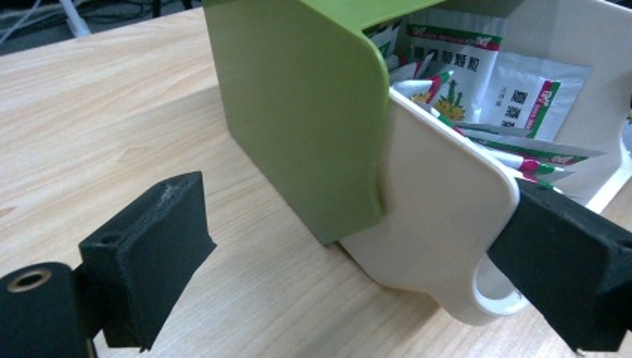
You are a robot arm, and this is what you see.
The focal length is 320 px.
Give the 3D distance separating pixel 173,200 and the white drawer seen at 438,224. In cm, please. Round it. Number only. 7
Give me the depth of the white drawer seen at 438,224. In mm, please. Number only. 93
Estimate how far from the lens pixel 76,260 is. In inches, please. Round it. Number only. 7
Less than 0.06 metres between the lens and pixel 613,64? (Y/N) N
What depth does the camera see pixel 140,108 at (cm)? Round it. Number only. 26
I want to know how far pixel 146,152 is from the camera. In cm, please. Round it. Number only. 23
